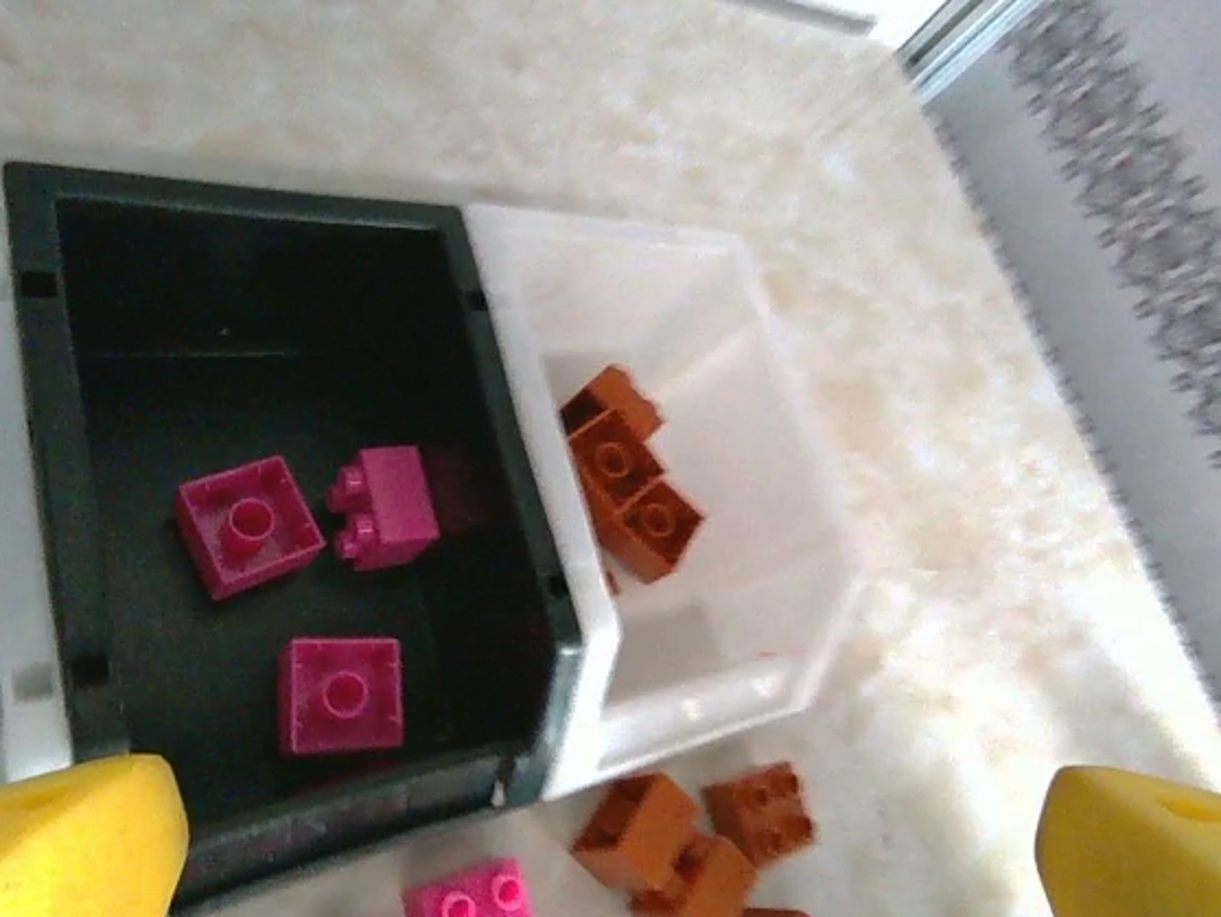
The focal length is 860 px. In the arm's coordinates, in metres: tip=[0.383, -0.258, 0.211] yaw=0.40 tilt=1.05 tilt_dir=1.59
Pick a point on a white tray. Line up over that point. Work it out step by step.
White tray: pixel (771, 443)
Going straight down, the gripper lands at: (264, 877)
Offset right in the image ≈ 0.147 m
Offset up in the image ≈ 0.153 m
Image right, in the arm's axes = (cos(yaw), sin(yaw)) = (cos(0.40), sin(0.40)) = (0.921, 0.389)
Image up, in the arm's axes = (-sin(yaw), cos(yaw)) = (-0.389, 0.921)
Move = offset right × image right + offset up × image up = 0.147 × (0.921, 0.389) + 0.153 × (-0.389, 0.921) = (0.076, 0.198) m
New position = tip + move = (0.383, -0.258) + (0.076, 0.198) = (0.459, -0.060) m
Length of the move = √(0.076² + 0.198²) = 0.212 m
Lined up before the move (within 0.02 m)? 0.212 ≥ 0.02, so no
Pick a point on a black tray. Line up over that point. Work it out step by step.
Black tray: pixel (38, 399)
Going straight down, the gripper lands at: (264, 877)
Offset right in the image ≈ -0.075 m
Offset up in the image ≈ 0.089 m
Image right, in the arm's axes = (cos(yaw), sin(yaw)) = (cos(0.40), sin(0.40)) = (0.921, 0.389)
Image up, in the arm's axes = (-sin(yaw), cos(yaw)) = (-0.389, 0.921)
Move = offset right × image right + offset up × image up = -0.075 × (0.921, 0.389) + 0.089 × (-0.389, 0.921) = (-0.104, 0.053) m
New position = tip + move = (0.383, -0.258) + (-0.104, 0.053) = (0.279, -0.205) m
Length of the move = √((-0.104)² + 0.053²) = 0.117 m
Lined up before the move (within 0.02 m)? 0.117 ≥ 0.02, so no
